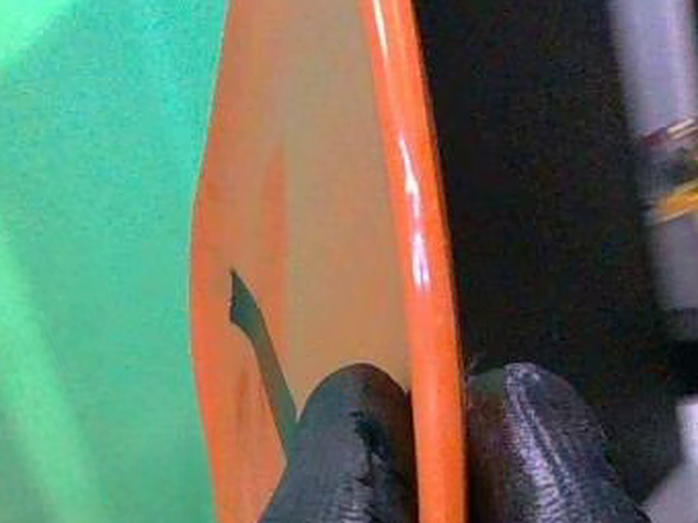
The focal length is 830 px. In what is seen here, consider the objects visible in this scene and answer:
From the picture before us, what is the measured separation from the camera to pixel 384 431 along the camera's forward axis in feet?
0.239

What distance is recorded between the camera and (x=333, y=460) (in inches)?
2.70

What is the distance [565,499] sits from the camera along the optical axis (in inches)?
2.49

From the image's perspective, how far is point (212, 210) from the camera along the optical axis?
8.67 inches

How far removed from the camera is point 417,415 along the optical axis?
0.069 m

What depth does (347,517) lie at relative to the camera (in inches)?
2.44

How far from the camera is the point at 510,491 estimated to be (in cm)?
6.6

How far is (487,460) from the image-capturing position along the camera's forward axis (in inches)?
2.78

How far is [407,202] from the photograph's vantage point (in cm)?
7.0

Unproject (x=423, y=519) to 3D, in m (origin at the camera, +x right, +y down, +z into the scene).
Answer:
(0.006, 0.021, 0.066)
